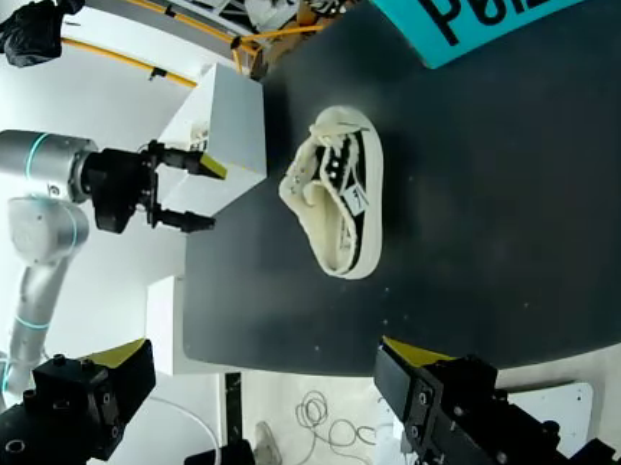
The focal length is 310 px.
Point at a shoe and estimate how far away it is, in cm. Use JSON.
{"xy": [330, 187], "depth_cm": 35.4}
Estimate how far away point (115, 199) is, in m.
0.338
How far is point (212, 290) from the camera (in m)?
0.717
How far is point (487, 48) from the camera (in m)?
0.265
